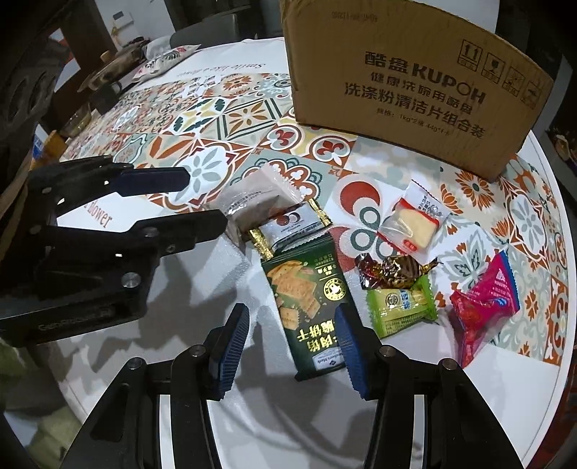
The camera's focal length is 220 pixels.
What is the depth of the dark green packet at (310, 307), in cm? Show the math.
Physical size ≈ 4.5 cm
Edges: (281, 316), (350, 296)
Size in the image = sqrt((350 - 281)^2 + (316 - 296)^2) = 72 px
Depth = focal length * physical size / size in the image = 220 * 4.5 / 72 = 13.8 cm
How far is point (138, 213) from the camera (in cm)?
19.9
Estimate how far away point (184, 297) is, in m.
0.16
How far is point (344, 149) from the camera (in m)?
0.20
